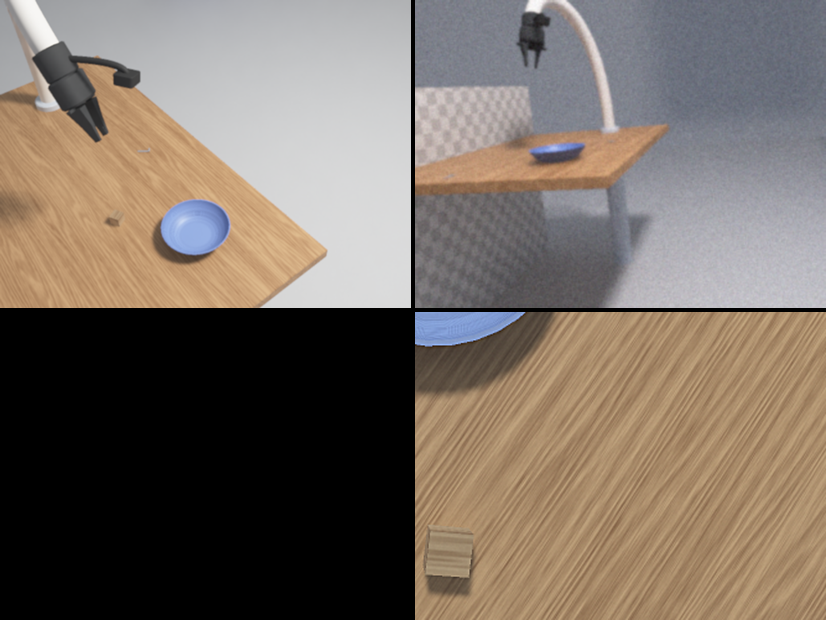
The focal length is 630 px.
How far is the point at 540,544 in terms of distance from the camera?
409 mm

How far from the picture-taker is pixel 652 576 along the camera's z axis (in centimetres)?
43.8

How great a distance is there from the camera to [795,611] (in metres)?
0.480

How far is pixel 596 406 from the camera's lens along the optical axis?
416 mm

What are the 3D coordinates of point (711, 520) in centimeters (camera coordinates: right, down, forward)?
(6.3, 3.8, 45.1)

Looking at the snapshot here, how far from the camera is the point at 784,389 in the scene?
0.466m

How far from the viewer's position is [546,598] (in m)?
0.412

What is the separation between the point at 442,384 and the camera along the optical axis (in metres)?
0.380

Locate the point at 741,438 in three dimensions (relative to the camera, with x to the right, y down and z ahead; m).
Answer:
(0.084, -0.019, 0.456)

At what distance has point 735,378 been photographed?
0.451m

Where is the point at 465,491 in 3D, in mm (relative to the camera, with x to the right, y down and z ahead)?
(-98, 16, 389)

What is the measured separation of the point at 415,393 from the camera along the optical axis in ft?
1.229
